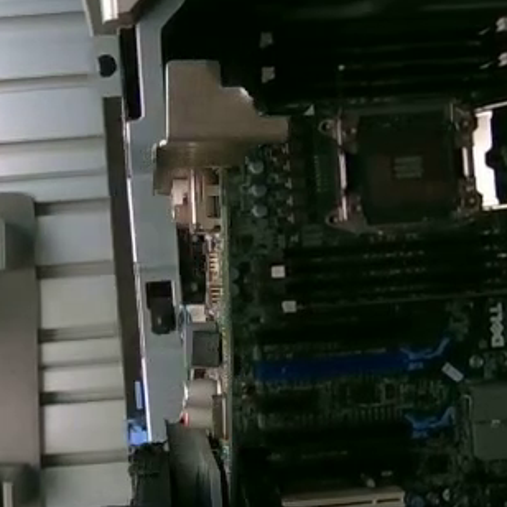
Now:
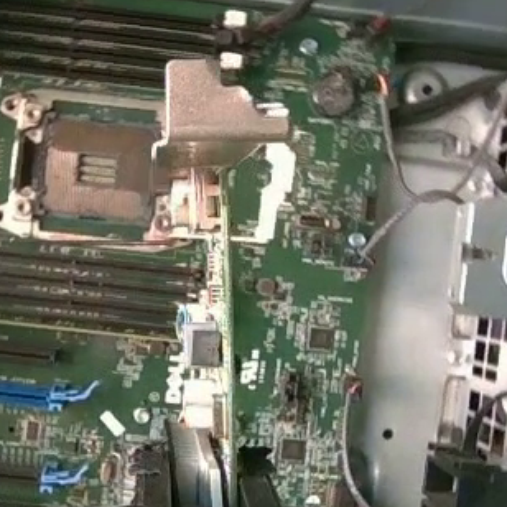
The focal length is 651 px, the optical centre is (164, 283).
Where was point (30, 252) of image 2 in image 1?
[363, 244]
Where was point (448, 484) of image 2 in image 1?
out of view
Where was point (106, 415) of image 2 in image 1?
[446, 367]
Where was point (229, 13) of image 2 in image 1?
[500, 21]
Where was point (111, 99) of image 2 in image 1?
[406, 107]
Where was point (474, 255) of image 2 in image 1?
out of view
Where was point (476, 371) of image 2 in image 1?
out of view
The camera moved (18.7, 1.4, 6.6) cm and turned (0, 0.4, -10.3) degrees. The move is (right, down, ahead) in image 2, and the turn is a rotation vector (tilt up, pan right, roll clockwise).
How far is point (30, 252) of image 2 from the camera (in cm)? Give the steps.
Match in image 1: (363, 244)
Lens distortion: small
Without the rotation = (363, 244) rotated by (0, -0.4, 10.3) degrees = (362, 280)
Parallax in x = 362 - 30 = 332 px
Pixels from centre = 362 - 164 = 198 px
Depth = (focal length * move right - pixels from centre * move ahead) / parallax = (651 * 18.7 - 198 * 6.6) / 332 = (12173.7 - 1306.8) / 332 = 10866.9 / 332 = 32.7 cm
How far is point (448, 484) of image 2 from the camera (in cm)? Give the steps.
Match in image 1: out of view, so can't triangulate
Depth by eye: about 27.4 cm
